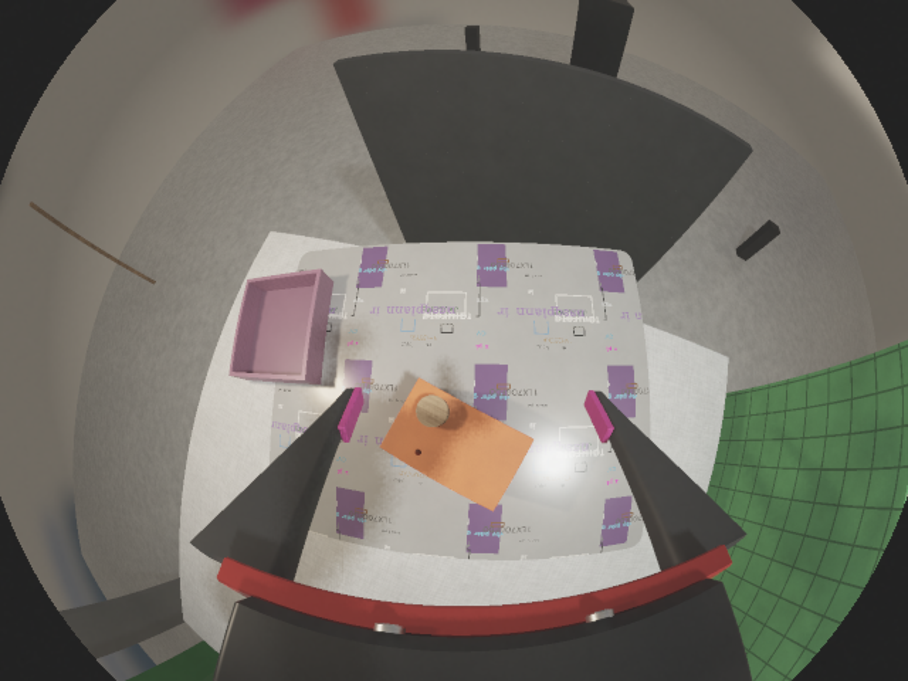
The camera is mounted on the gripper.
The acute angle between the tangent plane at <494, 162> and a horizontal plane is 90°.
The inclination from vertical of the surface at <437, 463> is 90°.
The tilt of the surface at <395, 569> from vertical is 90°.
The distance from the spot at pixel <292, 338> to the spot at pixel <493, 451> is 28 cm.
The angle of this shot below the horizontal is 74°.
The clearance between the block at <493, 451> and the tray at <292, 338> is 12 cm.
